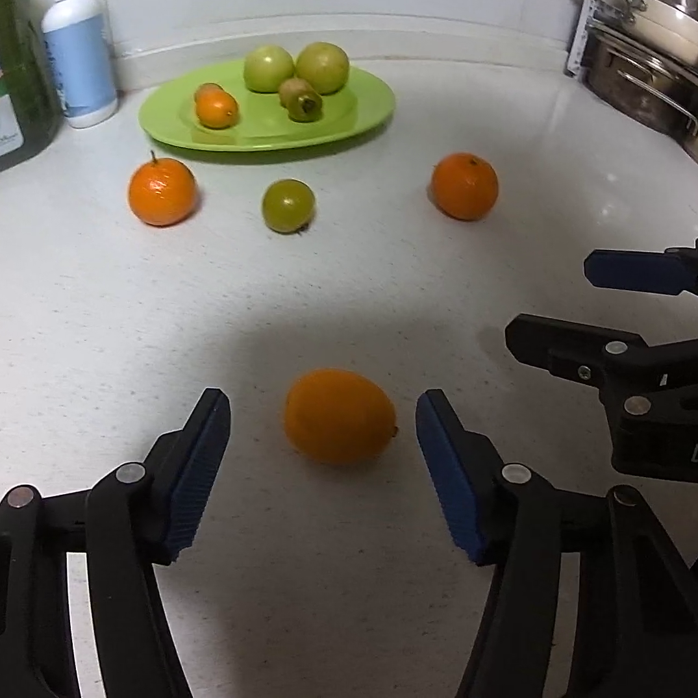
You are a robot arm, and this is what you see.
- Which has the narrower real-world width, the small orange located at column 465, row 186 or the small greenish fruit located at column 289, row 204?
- the small greenish fruit
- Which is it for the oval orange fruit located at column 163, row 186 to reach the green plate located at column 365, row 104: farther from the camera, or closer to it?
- farther
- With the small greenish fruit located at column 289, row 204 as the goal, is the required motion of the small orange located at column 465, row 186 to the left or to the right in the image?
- left
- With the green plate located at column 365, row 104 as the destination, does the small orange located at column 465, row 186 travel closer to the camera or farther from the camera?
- farther
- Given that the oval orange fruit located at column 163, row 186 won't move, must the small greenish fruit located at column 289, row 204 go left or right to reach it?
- left
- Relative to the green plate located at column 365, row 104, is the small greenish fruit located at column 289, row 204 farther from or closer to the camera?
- closer
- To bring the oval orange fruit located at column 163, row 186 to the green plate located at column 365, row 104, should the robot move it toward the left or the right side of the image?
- right
